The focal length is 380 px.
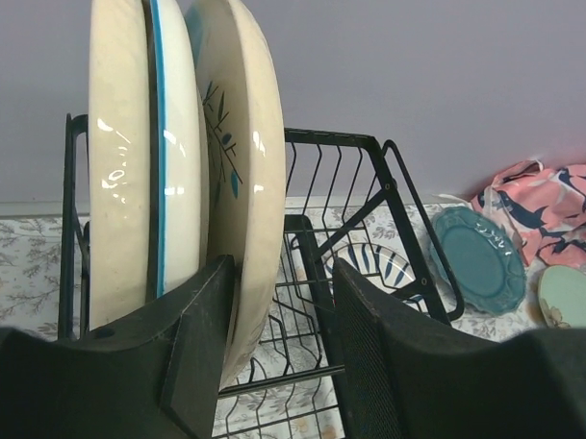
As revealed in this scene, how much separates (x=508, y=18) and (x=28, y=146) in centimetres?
53.6

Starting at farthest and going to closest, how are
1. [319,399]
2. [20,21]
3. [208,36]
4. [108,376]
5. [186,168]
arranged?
1. [319,399]
2. [20,21]
3. [208,36]
4. [186,168]
5. [108,376]

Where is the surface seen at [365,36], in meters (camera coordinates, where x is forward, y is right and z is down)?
(0.383, 0.073, -0.186)

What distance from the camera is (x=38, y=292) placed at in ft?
1.39

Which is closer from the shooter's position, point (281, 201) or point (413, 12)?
point (281, 201)

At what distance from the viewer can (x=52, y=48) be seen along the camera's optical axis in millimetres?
314

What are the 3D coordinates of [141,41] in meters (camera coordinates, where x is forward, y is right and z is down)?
(0.118, -0.048, -0.057)

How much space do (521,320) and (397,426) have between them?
719 millimetres

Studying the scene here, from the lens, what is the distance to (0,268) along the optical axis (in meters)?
0.42

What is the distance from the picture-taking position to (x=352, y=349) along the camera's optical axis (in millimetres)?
106

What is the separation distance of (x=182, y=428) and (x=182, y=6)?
1.068 feet

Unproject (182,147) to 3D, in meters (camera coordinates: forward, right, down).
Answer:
(0.112, -0.033, -0.022)

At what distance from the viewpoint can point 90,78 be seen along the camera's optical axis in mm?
106

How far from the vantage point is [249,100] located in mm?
127

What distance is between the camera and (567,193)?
2.294 ft

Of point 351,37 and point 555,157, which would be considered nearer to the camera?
point 351,37

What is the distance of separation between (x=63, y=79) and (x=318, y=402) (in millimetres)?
458

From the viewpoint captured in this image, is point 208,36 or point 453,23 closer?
point 208,36

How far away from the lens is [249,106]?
127mm

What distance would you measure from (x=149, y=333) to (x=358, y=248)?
1.765 ft

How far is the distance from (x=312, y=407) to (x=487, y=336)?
333mm

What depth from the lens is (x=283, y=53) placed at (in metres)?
0.38

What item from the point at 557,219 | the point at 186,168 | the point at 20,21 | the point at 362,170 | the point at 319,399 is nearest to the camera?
the point at 186,168
